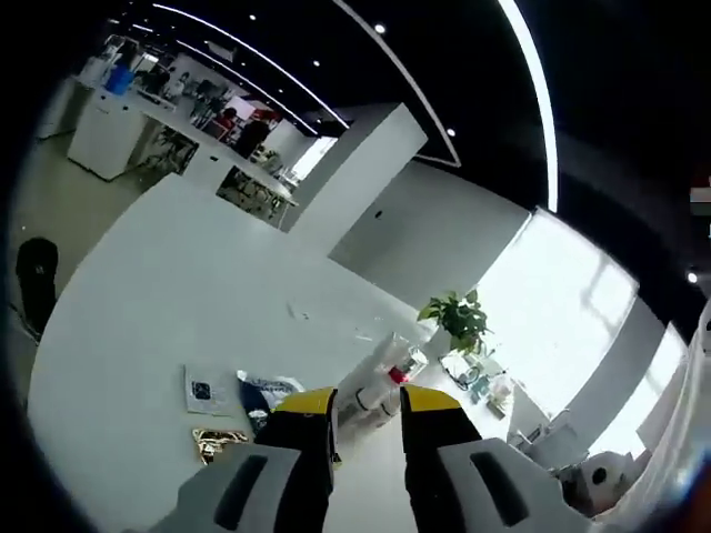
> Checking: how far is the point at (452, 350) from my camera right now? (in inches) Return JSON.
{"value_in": 42.1}
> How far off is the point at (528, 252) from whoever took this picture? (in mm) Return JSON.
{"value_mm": 2273}
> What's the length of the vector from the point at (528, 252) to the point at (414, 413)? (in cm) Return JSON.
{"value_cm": 291.7}
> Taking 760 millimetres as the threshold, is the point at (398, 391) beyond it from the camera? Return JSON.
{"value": false}
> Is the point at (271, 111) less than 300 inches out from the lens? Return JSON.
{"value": true}
